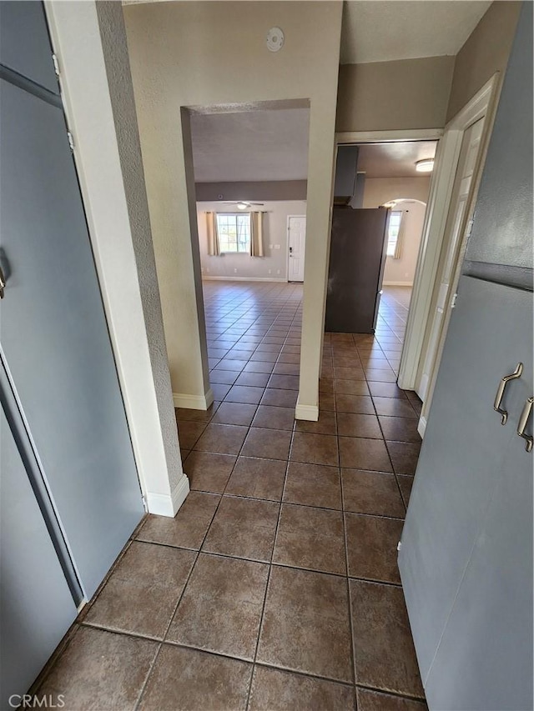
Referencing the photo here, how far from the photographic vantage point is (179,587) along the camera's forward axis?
1260 mm

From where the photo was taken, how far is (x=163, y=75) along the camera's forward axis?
5.98ft

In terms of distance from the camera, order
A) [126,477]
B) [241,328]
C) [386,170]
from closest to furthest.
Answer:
1. [126,477]
2. [241,328]
3. [386,170]

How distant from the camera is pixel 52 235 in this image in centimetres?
94

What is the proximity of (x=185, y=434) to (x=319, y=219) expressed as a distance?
5.76 feet

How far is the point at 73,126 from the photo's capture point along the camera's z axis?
3.23ft

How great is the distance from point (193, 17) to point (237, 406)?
8.26 ft

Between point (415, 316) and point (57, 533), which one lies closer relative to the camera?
point (57, 533)

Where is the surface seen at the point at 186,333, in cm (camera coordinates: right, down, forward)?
(-63, -17, 241)

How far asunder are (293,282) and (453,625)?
387 inches

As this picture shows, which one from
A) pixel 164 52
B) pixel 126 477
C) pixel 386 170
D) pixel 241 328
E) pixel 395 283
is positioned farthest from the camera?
pixel 395 283

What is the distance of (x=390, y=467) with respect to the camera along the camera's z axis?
1939mm

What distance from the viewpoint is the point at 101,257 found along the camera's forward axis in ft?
3.70

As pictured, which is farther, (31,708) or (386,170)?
(386,170)

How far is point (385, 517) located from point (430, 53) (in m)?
3.03

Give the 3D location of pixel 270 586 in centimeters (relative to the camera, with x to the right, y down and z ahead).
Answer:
(2, 96, 126)

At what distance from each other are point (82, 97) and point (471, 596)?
5.75 feet

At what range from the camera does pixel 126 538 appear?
143 cm

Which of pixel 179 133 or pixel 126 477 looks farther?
pixel 179 133

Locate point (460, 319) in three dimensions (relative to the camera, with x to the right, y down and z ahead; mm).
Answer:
(558, -103, 878)

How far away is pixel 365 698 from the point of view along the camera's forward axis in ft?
3.16

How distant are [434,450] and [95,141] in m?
1.51

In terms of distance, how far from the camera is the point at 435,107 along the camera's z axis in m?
2.26
